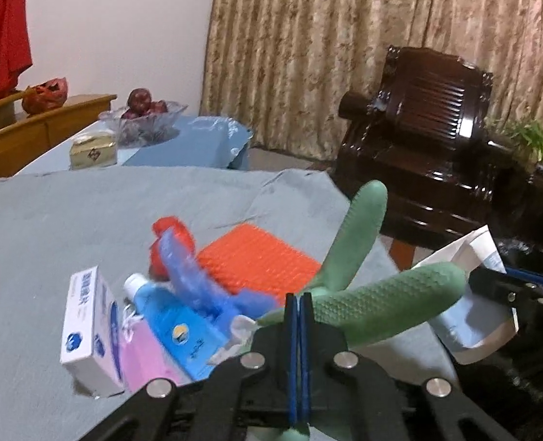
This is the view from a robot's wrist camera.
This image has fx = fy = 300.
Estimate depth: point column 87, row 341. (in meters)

0.173

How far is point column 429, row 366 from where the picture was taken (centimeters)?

21.3

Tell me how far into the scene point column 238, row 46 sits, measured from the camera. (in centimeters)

215.6

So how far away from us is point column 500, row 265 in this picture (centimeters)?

15.3

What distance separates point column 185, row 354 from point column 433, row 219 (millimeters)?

1278

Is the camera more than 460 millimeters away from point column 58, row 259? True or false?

false

